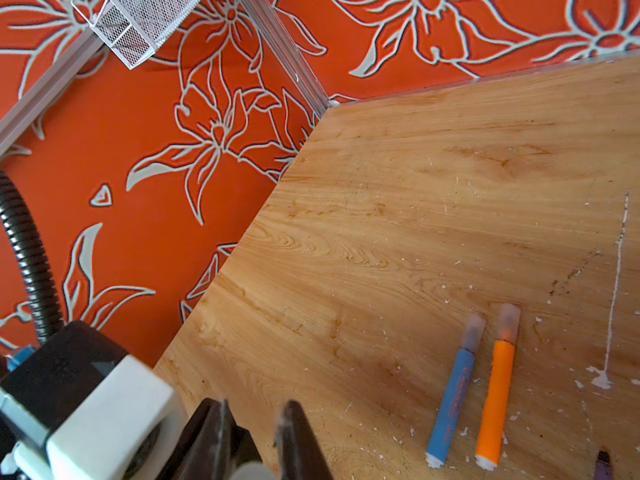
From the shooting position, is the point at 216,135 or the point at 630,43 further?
the point at 216,135

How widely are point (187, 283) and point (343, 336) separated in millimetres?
392

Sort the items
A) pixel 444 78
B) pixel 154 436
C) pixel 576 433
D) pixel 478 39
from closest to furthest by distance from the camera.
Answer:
pixel 154 436 → pixel 576 433 → pixel 478 39 → pixel 444 78

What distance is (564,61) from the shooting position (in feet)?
1.76

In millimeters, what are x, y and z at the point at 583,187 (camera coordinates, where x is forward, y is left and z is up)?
(405, -261, 51)

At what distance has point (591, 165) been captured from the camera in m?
0.41

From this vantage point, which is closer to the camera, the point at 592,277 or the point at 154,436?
the point at 154,436

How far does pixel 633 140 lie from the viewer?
0.41 meters

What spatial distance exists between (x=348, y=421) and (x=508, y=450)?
0.14 metres

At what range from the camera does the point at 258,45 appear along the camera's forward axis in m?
0.72

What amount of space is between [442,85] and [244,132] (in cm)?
38.8

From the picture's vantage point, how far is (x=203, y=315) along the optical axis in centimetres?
63.0

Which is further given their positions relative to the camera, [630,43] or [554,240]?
[630,43]

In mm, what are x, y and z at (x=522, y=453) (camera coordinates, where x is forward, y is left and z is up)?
(311, -153, -156)

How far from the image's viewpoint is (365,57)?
685 millimetres

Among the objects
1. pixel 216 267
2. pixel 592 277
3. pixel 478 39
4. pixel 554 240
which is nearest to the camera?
pixel 592 277

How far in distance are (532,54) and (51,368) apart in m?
0.66

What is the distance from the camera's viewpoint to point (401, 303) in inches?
17.14

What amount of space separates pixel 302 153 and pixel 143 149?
339 mm

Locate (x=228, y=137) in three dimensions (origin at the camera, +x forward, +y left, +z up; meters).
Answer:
(0.702, 0.199, 0.206)

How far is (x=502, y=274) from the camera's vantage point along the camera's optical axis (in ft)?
1.30

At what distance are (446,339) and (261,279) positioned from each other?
0.32 m

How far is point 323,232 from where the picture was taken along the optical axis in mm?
582
